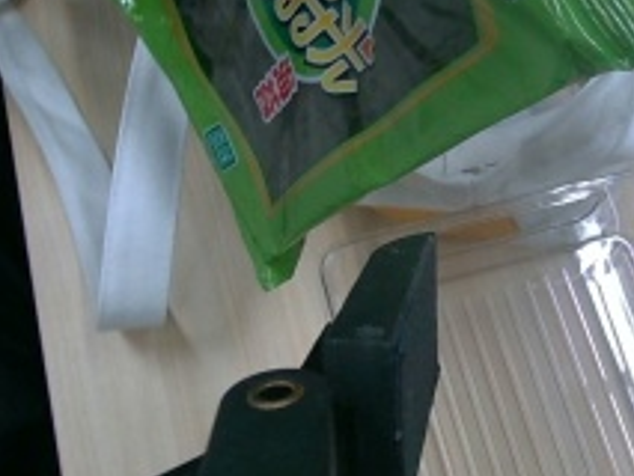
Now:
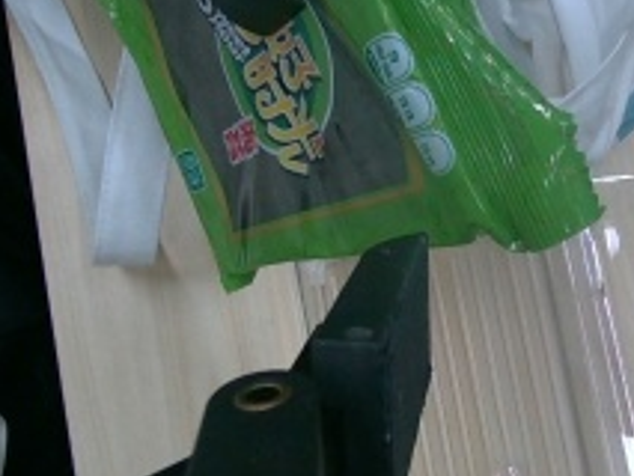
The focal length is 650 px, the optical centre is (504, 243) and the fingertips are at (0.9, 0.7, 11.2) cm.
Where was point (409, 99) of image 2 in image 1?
out of view
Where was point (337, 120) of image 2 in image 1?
[388, 4]
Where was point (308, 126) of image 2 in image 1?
[353, 33]
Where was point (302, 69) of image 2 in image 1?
out of view
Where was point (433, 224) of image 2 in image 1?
[514, 76]
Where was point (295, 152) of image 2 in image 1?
[340, 70]
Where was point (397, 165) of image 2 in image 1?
[463, 25]
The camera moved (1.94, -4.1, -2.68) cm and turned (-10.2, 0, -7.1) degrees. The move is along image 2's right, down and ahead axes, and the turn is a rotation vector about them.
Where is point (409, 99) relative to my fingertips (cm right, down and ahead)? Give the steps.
Same point in image 1: out of view, so can't triangulate
Depth by eye: about 12.1 cm
Right of the camera = (x - centre x) * depth / focal length = (409 - 504) * 12.1 / 650 = -1.8 cm
Down from the camera = (y - centre y) * depth / focal length = (99 - 243) * 12.1 / 650 = -2.7 cm
Offset = (right, down, depth) - fingertips = (-1.8, -2.7, 12.1) - (0.9, 0.7, 11.2) = (-2.7, -3.4, 0.9) cm
Between the fingers? no
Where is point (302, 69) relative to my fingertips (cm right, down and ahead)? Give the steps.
Same point in image 1: out of view, so can't triangulate
Depth by eye: about 15.2 cm
Right of the camera = (x - centre x) * depth / focal length = (302 - 504) * 15.2 / 650 = -4.7 cm
Down from the camera = (y - centre y) * depth / focal length = (69 - 243) * 15.2 / 650 = -4.1 cm
Offset = (right, down, depth) - fingertips = (-4.7, -4.1, 15.2) - (0.9, 0.7, 11.2) = (-5.6, -4.8, 4.0) cm
Between the fingers? no
